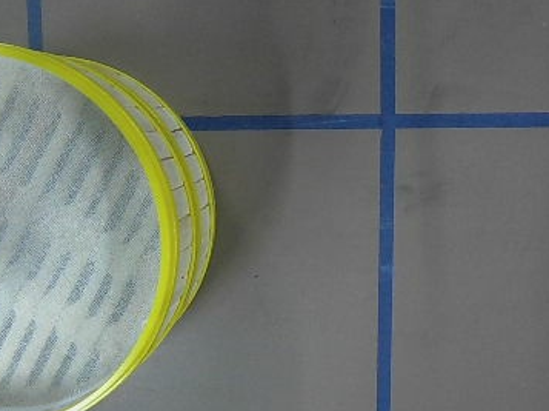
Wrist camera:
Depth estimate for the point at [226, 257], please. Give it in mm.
roughly 507 mm
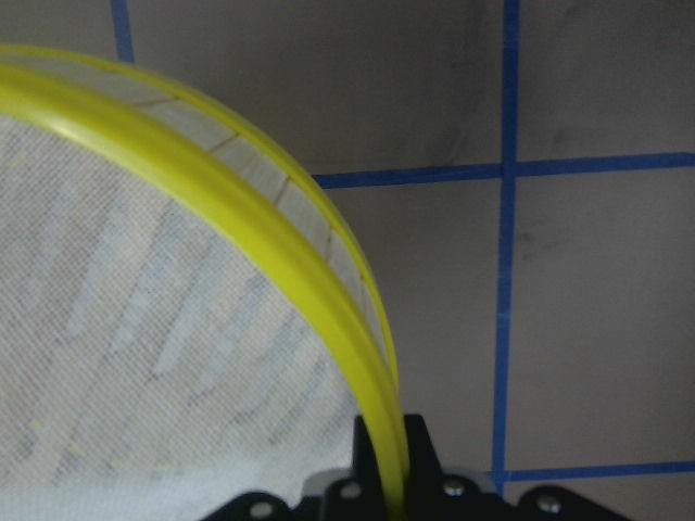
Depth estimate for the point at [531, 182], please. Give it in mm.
roughly 334 mm
